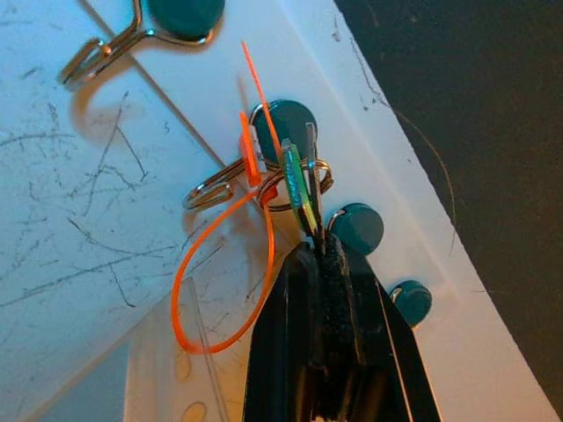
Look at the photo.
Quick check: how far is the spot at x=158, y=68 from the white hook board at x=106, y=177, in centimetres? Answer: About 3.9cm
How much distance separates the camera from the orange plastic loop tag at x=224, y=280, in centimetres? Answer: About 13.8cm
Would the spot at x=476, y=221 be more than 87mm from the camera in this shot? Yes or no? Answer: Yes
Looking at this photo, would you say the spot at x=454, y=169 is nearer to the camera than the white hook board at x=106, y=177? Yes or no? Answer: No
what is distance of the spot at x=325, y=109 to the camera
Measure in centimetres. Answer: About 12.6cm
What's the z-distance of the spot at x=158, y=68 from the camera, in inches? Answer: About 4.2in
